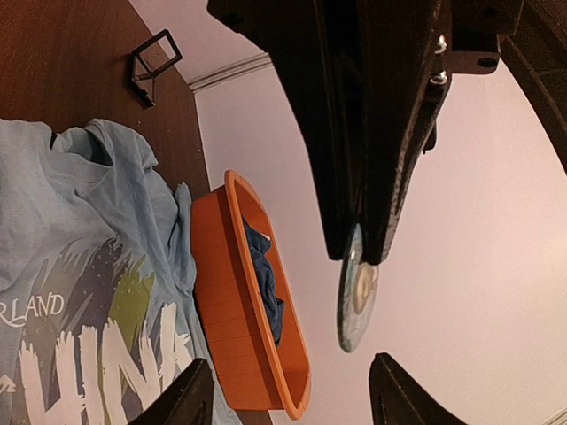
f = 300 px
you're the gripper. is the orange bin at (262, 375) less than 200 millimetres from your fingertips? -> No
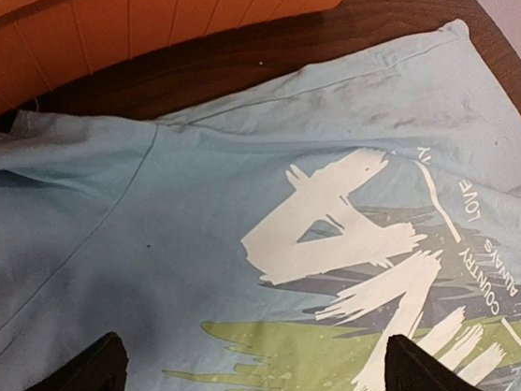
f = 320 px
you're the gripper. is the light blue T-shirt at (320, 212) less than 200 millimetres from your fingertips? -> Yes
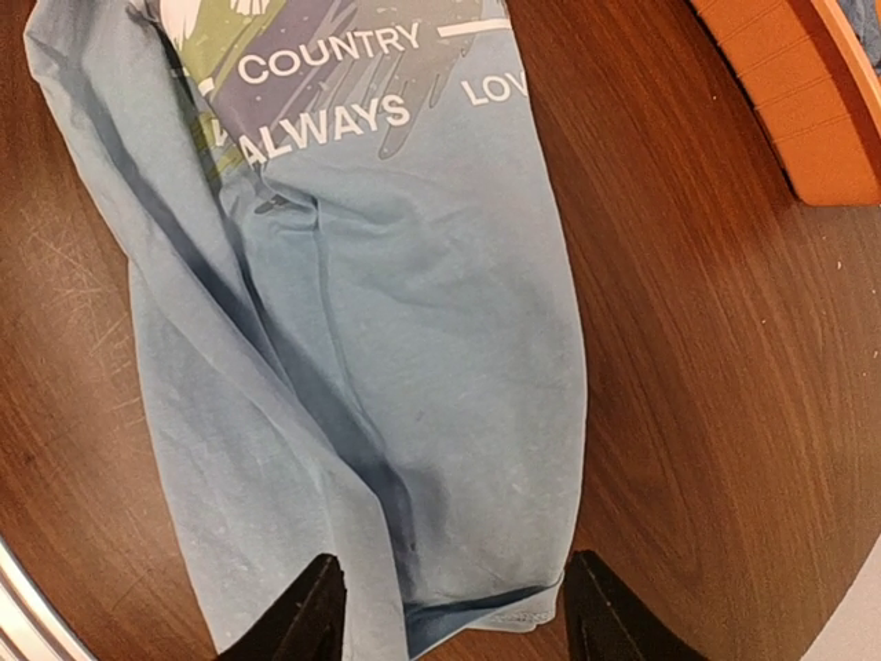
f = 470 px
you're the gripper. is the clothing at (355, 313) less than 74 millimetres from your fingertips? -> No
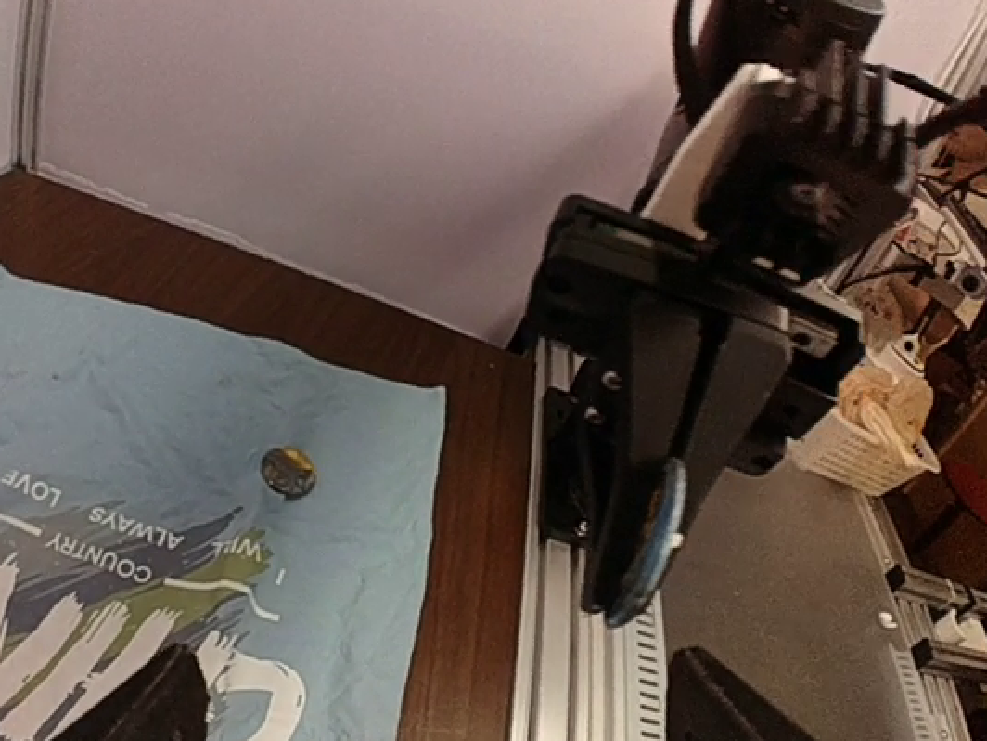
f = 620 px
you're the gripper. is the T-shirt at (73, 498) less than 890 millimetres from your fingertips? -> Yes
